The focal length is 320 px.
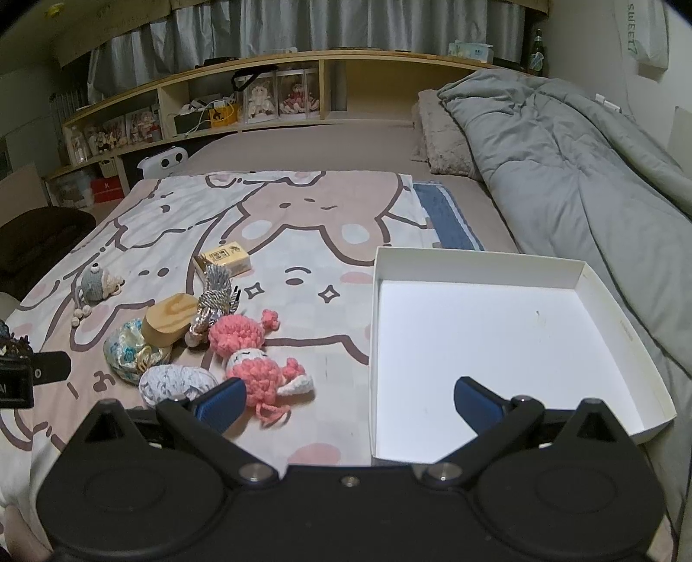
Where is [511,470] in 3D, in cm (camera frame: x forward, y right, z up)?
(5.2, 3.1, -3.4)

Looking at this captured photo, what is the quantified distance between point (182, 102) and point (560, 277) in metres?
1.59

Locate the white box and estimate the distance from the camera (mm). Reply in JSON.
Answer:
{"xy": [476, 346], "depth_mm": 337}

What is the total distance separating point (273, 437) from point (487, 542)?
0.26 metres

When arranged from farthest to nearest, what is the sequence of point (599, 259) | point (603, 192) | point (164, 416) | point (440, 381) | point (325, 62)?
point (325, 62)
point (603, 192)
point (599, 259)
point (440, 381)
point (164, 416)

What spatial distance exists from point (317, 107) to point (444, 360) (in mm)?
1175

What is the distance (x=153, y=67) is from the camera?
1111 millimetres

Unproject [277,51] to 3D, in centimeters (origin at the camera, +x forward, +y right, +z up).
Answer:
(111.6, -34.8, 114.0)

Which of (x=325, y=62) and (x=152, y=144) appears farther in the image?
(x=152, y=144)

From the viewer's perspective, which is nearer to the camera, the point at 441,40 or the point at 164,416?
the point at 164,416

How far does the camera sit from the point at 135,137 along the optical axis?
1.15m

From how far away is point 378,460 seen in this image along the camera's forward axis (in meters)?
0.20

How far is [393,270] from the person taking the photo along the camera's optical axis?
412mm

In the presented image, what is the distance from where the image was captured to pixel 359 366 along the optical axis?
0.33 m

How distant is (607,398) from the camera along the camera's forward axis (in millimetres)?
267

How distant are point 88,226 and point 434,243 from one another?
130.7 cm

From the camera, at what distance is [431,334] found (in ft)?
1.15

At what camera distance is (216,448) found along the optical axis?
61 millimetres
